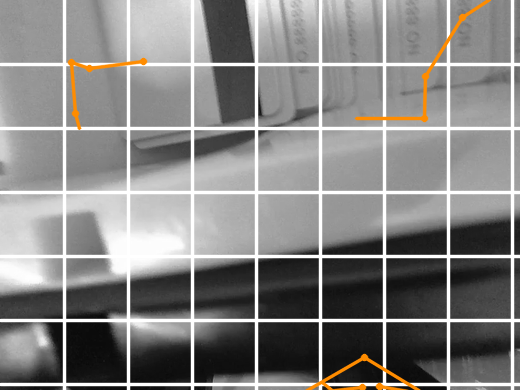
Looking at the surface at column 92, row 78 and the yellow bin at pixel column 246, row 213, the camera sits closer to the yellow bin at pixel column 246, row 213.
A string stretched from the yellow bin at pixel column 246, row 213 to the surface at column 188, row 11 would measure 79 millimetres.
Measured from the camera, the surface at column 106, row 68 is 96 millimetres away.
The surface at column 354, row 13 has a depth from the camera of 81 millimetres.
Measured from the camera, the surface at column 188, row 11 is 87 millimetres away.
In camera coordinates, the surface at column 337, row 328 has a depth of 30 millimetres.
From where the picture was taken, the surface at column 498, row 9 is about 78 millimetres away.
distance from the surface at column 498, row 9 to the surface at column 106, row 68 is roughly 105 millimetres
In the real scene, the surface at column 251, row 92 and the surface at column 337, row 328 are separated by 70 millimetres, point to point.
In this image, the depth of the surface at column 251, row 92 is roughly 87 millimetres.
